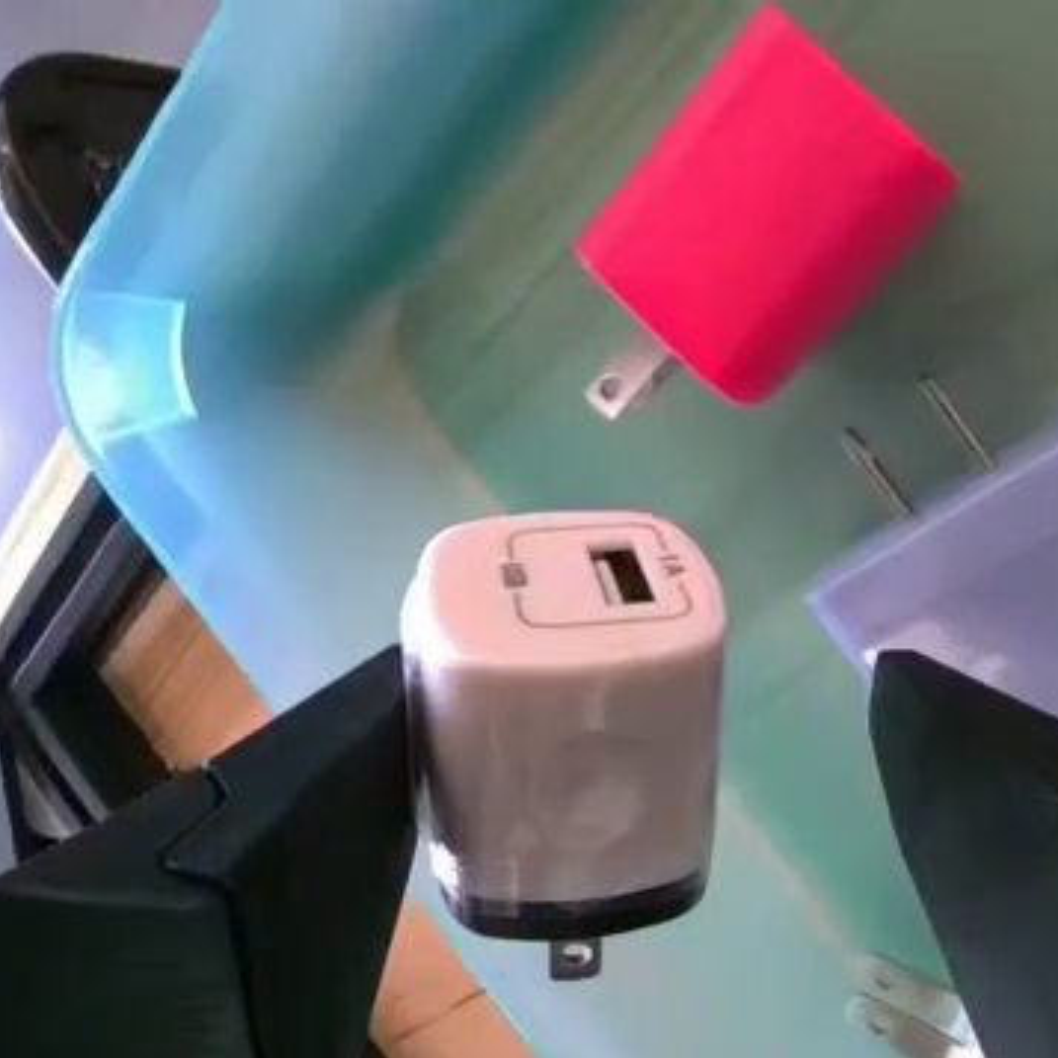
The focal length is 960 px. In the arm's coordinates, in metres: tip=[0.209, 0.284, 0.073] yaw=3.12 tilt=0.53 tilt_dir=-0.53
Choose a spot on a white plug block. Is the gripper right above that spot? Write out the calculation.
White plug block: at (564, 712)
Going straight down, the gripper lands at: (652, 709)
Error right in the image ~ 0.003 m
Error up in the image ~ 0.007 m
Image right, in the arm's axes = (cos(yaw), sin(yaw)) = (cos(3.12), sin(3.12)) = (-1.000, 0.022)
Image up, in the arm's axes = (-sin(yaw), cos(yaw)) = (-0.022, -1.000)
Move = error right * image right + error up * image up = 0.003 * (-1.000, 0.022) + 0.007 * (-0.022, -1.000) = (-0.003, -0.007) m
Goal = tip + move = (0.209, 0.284) + (-0.003, -0.007) = (0.206, 0.277) m
Length of the move = sqrt((-0.003)**2 + (-0.007)**2) = 0.008 m
Lined up (within 0.02 m)? 0.008 < 0.02, so yes
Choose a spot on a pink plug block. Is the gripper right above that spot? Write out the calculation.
Pink plug block: at (774, 203)
Going straight down, the gripper lands at: (652, 709)
Error right in the image ~ 0.008 m
Error up in the image ~ 0.060 m
Image right, in the arm's axes = (cos(yaw), sin(yaw)) = (cos(3.12), sin(3.12)) = (-1.000, 0.022)
Image up, in the arm's axes = (-sin(yaw), cos(yaw)) = (-0.022, -1.000)
Move = error right * image right + error up * image up = 0.008 * (-1.000, 0.022) + 0.060 * (-0.022, -1.000) = (-0.009, -0.060) m
Goal = tip + move = (0.209, 0.284) + (-0.009, -0.060) = (0.200, 0.224) m
Length of the move = sqrt((-0.009)**2 + (-0.060)**2) = 0.061 m
Lined up (within 0.02 m)? 0.061 >= 0.02, so no
